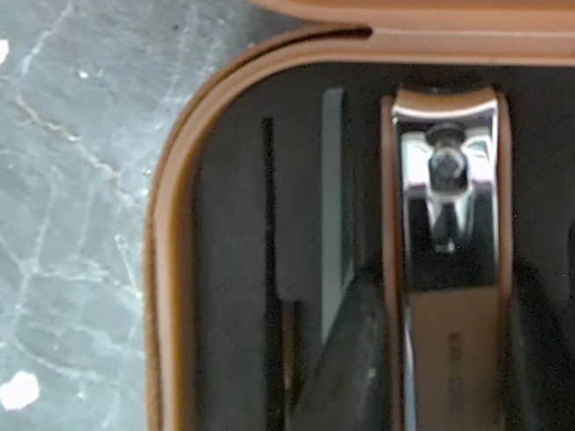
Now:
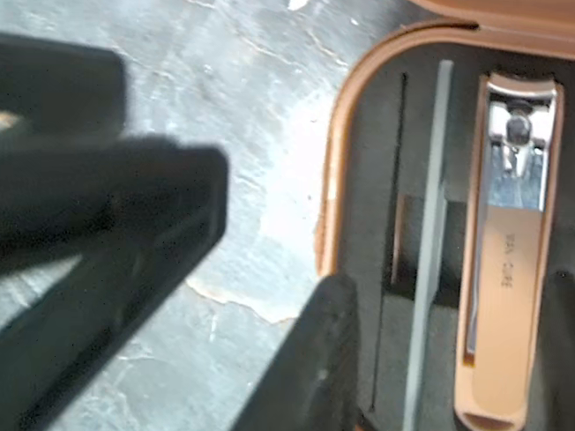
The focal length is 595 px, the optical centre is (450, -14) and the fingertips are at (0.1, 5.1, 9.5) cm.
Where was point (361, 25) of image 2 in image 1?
[93, 77]
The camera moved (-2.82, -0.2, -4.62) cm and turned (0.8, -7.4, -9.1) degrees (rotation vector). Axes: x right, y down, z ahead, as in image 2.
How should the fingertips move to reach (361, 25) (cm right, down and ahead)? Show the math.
Same point in image 1: (93, 77)
Lens distortion: small
Without the rotation = (93, 77) rotated by (-0.8, 7.4, 9.1) degrees = (180, 31)
Parallax in x = 180 - 361 = -181 px
Pixels from centre = 180 - 450 = -270 px
Depth = (focal length * move right - pixels from centre * move ahead) / parallax = (595 * (-2.82) - (-270) * (-4.62)) / (-181) = (-1677.9 - 1247.4) / (-181) = -2925.3 / (-181) = 16.2 cm
Right of the camera = (x - centre x) * depth / focal length = (361 - 450) * 16.2 / 595 = -2.4 cm
Down from the camera = (y - centre y) * depth / focal length = (25 - (-14)) * 16.2 / 595 = 1.1 cm
Offset = (right, down, depth) - fingertips = (-2.4, 1.1, 16.2) - (0.1, 5.1, 9.5) = (-2.5, -4.0, 6.7) cm
Between the fingers? no
